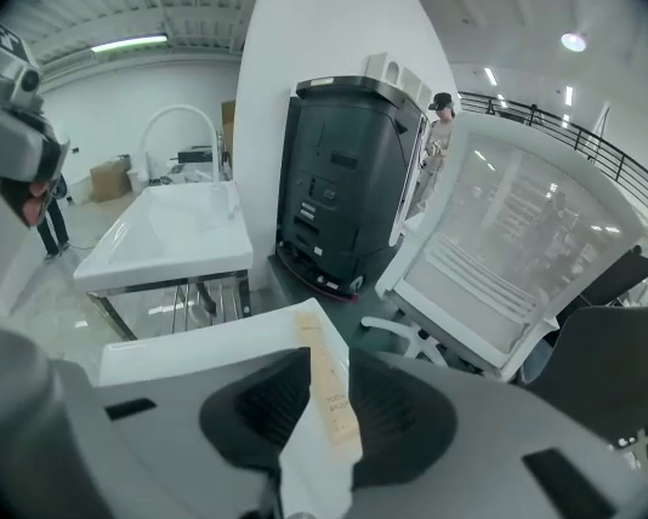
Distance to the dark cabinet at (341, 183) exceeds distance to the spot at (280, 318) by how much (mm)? 400
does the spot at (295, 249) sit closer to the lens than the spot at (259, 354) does nope
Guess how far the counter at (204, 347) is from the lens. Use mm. 238
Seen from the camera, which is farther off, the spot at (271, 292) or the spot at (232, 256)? spot at (271, 292)
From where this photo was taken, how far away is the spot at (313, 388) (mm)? 227
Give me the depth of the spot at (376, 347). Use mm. 771
